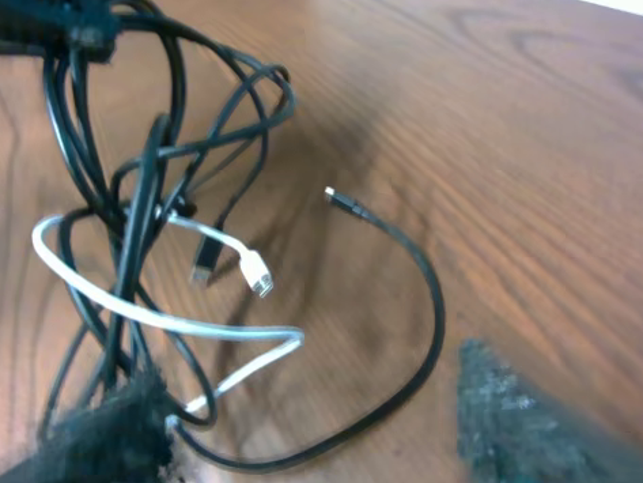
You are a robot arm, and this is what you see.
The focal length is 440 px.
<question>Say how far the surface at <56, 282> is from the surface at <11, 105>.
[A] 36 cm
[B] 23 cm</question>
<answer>A</answer>
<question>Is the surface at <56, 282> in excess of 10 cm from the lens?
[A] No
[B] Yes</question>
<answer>B</answer>
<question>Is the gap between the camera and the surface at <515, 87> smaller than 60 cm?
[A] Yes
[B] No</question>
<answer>A</answer>
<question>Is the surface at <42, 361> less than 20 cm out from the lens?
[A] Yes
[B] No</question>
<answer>B</answer>
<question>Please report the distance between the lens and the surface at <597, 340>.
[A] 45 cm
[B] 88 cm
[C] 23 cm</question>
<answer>C</answer>
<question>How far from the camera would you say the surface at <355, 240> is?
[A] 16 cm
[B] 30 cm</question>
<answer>B</answer>
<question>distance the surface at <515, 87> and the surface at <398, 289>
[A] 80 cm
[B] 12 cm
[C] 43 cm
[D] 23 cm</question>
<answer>D</answer>
